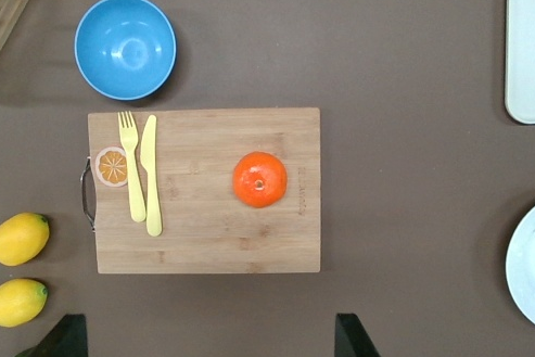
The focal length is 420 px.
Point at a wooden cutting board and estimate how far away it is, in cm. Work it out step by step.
Pixel: (215, 234)
Edges: (96, 190), (319, 190)
Apparent size = 319 - 96 = 223 px
Actual size ≈ 32.2 cm
Distance = focal length · actual size / apparent size = 420 · 32.2 / 223 = 60.6 cm
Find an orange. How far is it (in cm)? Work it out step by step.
Pixel: (260, 178)
Edges: (255, 206), (264, 152)
Apparent size = √((264 - 255)² + (206 - 152)²) = 55 px
Actual size ≈ 7.1 cm
Distance = focal length · actual size / apparent size = 420 · 7.1 / 55 = 54.2 cm
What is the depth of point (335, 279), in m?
0.624
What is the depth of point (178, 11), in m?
0.593
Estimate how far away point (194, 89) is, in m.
0.604
